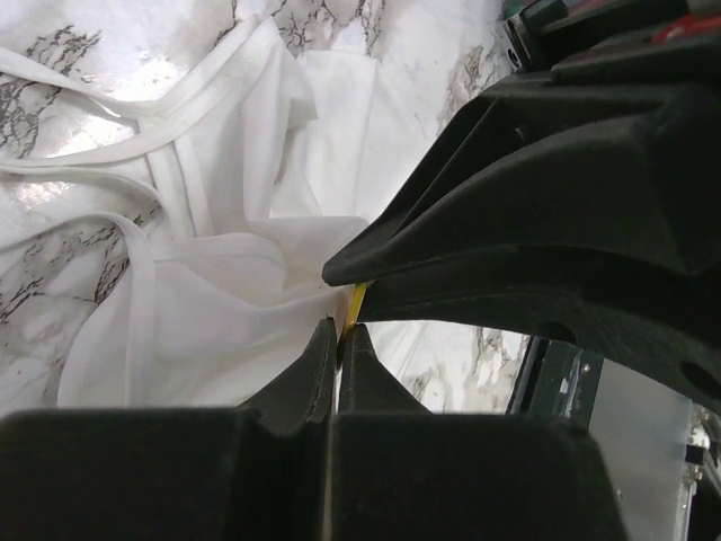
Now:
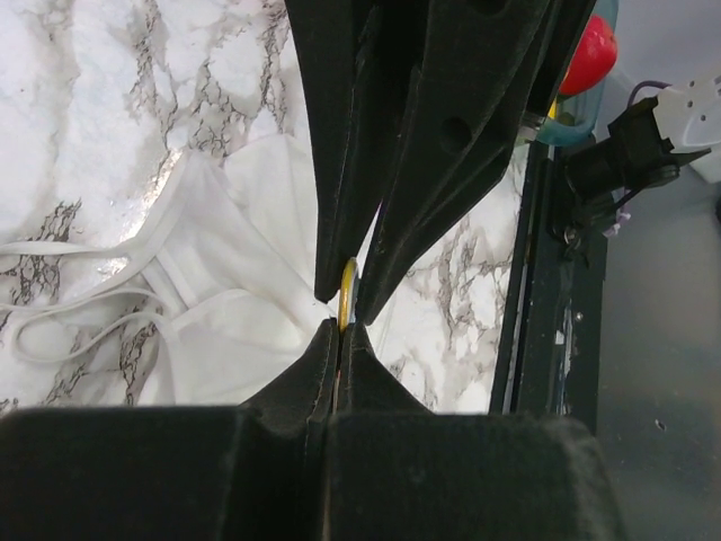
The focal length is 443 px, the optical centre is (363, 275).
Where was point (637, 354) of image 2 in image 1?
[618, 419]
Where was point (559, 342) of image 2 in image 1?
[563, 390]
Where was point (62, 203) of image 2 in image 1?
[70, 28]
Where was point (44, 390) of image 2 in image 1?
out of view
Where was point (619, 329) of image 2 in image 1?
[611, 390]
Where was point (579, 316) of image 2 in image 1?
[586, 368]
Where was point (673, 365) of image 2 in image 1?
[641, 437]
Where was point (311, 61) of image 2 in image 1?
moved
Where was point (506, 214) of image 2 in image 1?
hidden
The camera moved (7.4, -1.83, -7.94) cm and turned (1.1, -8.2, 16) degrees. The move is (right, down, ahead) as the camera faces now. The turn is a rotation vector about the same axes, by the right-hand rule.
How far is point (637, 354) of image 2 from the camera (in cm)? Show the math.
Same point in image 1: (618, 419)
Lens distortion: small
Corrected for the turn = (618, 419) rotated by (-1.1, 8.2, -16) degrees = (748, 350)
Disparity in x = 748 - 637 = 111 px
Pixels from centre = 748 - 363 = 385 px
Depth = (focal length * move right - pixels from centre * move ahead) / disparity = (443 * 7.4 - 385 * (-7.94)) / 111 = (3278.2 - (-3056.9)) / 111 = 6335.1 / 111 = 57.1 cm
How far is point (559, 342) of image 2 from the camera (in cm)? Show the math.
Same point in image 1: (563, 390)
Lens distortion: small
Corrected for the turn = (563, 390) rotated by (-1.1, 8.2, -16) degrees = (674, 335)
Disparity in x = 674 - 559 = 115 px
Pixels from centre = 674 - 363 = 311 px
Depth = (focal length * move right - pixels from centre * move ahead) / disparity = (443 * 7.4 - 311 * (-7.94)) / 115 = (3278.2 - (-2469.34)) / 115 = 5747.54 / 115 = 50.0 cm
